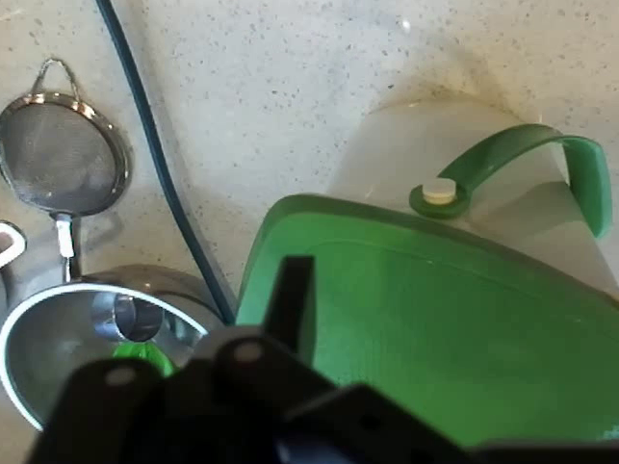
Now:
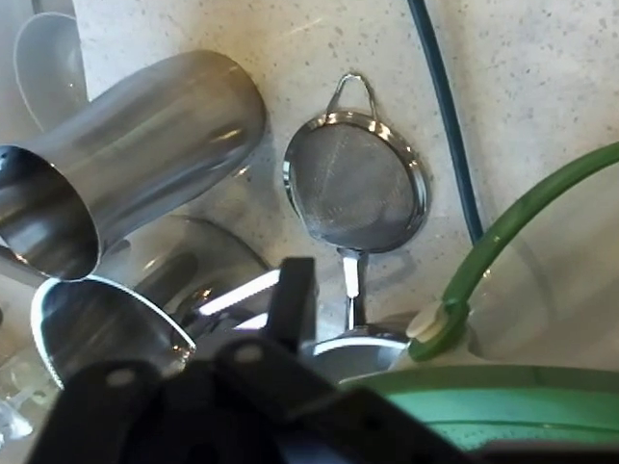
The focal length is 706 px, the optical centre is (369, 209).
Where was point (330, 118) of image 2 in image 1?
[37, 98]
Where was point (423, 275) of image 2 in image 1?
[130, 233]
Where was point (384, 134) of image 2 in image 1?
[87, 112]
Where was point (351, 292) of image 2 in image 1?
[66, 252]
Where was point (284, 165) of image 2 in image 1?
out of view
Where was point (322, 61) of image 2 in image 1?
[24, 47]
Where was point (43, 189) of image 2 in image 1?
out of view
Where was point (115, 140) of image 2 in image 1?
out of view
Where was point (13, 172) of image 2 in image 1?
out of view
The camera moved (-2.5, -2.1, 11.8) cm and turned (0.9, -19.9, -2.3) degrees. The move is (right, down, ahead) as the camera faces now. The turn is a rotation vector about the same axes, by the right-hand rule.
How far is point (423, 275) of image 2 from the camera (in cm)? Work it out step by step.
Same point in image 1: (130, 233)
Lens distortion: small
Without the rotation = (130, 233) rotated by (-0.9, 19.9, 2.3) degrees = (383, 238)
Shift in x = 383 − 423 = -40 px
Pixels from centre = 383 − 369 = 14 px
Depth = (focal length × move right − pixels from centre × move ahead) ÷ shift = (706 × (-2.5) − 14 × 11.8) ÷ (-40) = (-1765 − 165.2) ÷ (-40) = -1930.2 ÷ (-40) = 48.3 cm
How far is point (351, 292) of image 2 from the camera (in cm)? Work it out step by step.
Same point in image 1: (66, 252)
Lens distortion: small
Without the rotation = (66, 252) rotated by (-0.9, 19.9, 2.3) degrees = (326, 253)
Shift in y = 253 − 292 = -39 px
Pixels from centre = 253 − 209 = 44 px
Depth = (focal length × move down − pixels from centre × move ahead) ÷ shift = (706 × (-2.1) − 44 × 11.8) ÷ (-39) = (-1482.6 − 519.2) ÷ (-39) = -2001.8 ÷ (-39) = 51.3 cm
